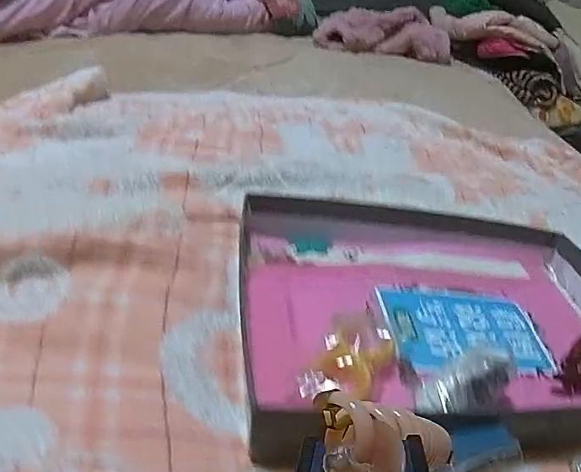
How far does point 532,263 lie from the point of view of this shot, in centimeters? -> 45.6
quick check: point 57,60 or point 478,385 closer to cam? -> point 478,385
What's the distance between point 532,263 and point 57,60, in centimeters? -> 102.8
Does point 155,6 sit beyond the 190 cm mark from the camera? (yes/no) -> No
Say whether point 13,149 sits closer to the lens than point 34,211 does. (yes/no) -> No
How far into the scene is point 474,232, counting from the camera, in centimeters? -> 44.8
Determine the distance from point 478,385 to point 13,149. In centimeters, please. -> 53.9
